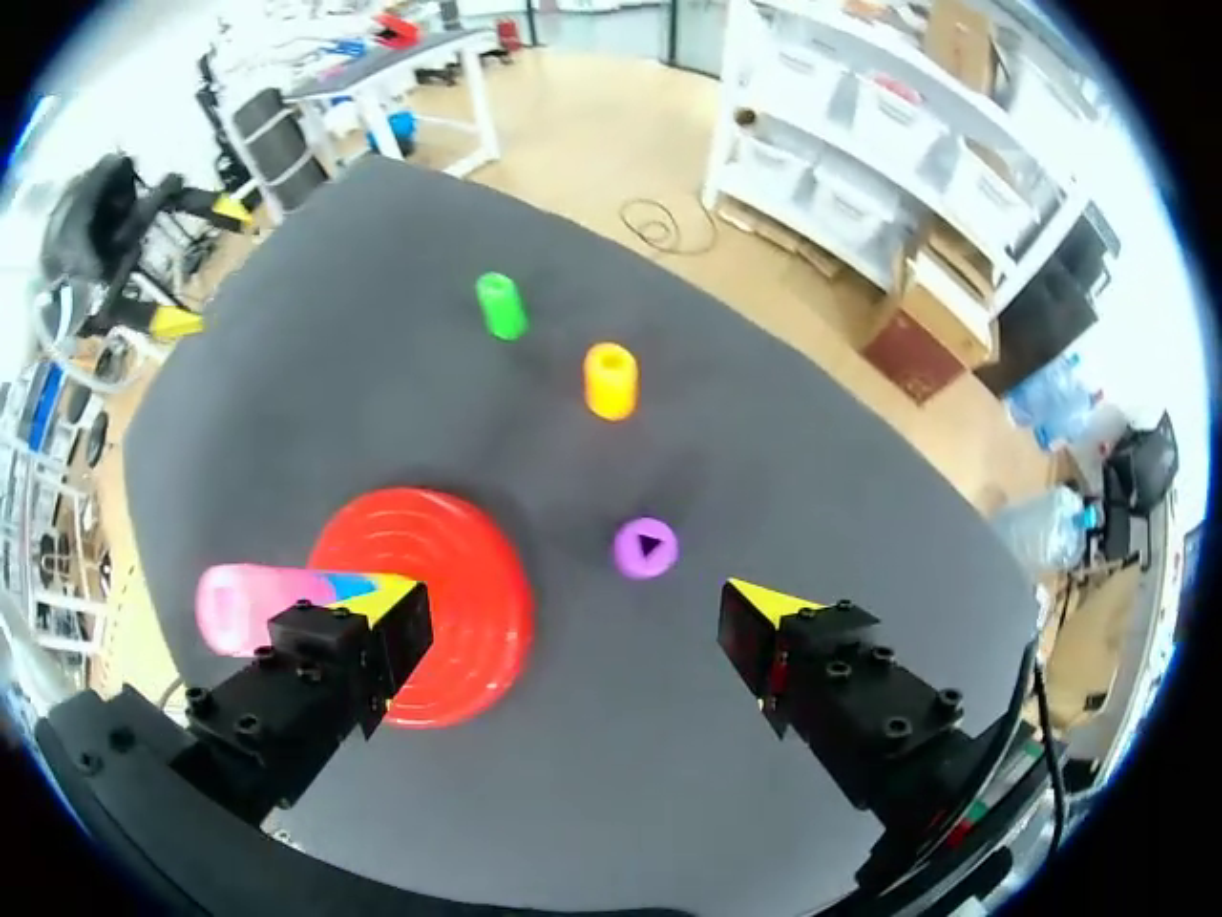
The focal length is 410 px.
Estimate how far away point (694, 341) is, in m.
0.307
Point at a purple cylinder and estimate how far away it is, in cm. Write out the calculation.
Location: (644, 547)
Edges: (613, 549), (678, 549)
Size in pixels = 678 - 613 = 65 px
Actual size ≈ 3.5 cm
Distance = focal length × actual size / size in pixels = 410 × 3.5 / 65 = 22.1 cm
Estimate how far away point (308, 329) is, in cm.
34.2
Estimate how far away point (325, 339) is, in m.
0.334
